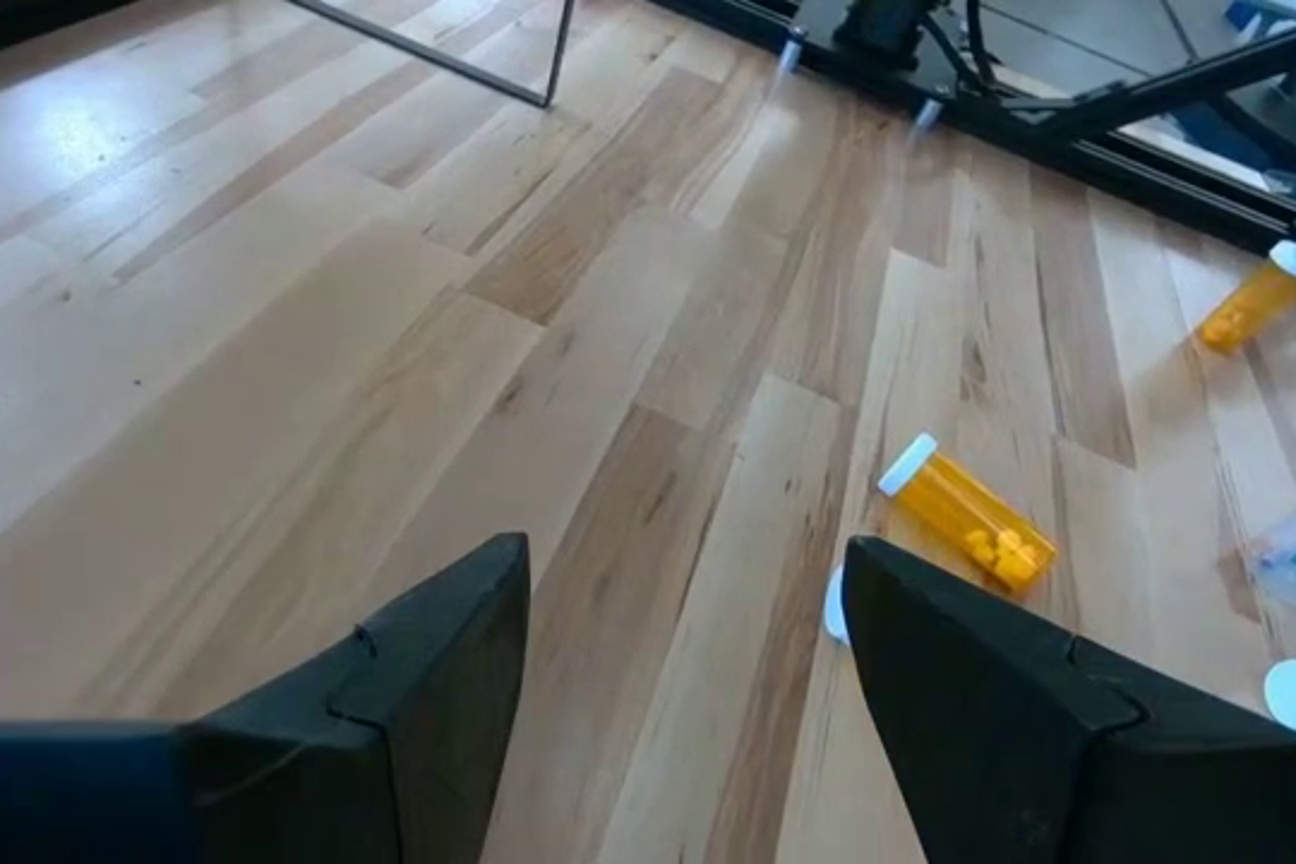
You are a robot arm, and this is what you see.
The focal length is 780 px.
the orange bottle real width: 2.4 cm
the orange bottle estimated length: 6.4 cm
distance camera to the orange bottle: 28.2 cm
